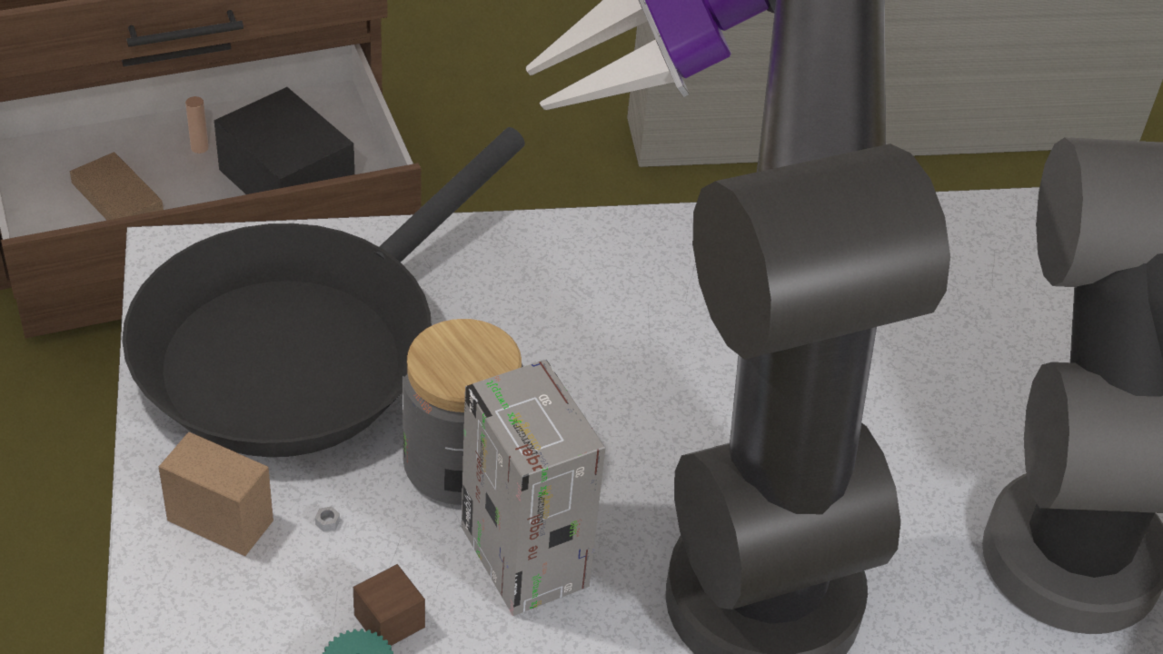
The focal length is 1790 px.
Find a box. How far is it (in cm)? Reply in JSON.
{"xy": [530, 485], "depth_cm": 118.1}
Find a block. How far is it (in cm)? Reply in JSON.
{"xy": [390, 605], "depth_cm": 123.9}
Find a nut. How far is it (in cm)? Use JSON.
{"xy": [324, 514], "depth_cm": 133.1}
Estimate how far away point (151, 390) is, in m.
1.368
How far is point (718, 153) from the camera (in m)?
2.949
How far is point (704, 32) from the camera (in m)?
1.482
